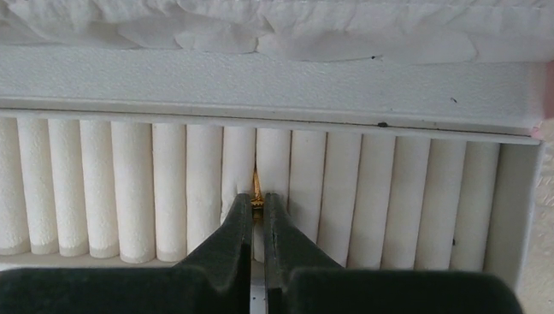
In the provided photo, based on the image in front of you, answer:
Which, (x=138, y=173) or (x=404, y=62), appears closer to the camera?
(x=404, y=62)

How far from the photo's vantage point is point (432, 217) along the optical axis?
0.15m

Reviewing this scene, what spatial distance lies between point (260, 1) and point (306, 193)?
0.08 metres

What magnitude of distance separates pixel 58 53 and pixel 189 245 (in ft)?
0.28

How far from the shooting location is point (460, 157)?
14.2 centimetres

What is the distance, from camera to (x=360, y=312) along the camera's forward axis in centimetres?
3.2

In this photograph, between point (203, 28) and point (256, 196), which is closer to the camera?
point (203, 28)

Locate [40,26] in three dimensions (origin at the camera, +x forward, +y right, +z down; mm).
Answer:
(92, -60, -33)

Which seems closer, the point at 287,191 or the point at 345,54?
the point at 345,54

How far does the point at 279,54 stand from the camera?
0.388 ft

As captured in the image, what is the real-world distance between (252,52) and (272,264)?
0.07 m

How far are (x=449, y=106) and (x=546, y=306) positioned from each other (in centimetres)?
18.1

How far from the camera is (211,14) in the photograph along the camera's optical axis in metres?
0.09

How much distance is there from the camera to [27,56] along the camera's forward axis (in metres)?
0.12

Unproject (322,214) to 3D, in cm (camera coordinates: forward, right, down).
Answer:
(14.8, 1.8, 2.3)

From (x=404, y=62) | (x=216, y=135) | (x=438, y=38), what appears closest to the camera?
(x=438, y=38)

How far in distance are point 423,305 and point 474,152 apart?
0.414ft

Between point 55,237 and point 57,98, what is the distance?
60 mm

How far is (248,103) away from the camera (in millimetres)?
126

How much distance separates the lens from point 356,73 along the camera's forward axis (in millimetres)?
124

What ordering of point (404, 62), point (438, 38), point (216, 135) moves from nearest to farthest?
point (438, 38) < point (404, 62) < point (216, 135)

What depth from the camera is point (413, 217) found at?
14.7 cm

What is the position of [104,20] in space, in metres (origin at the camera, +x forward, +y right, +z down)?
(0.088, -0.042, -0.033)
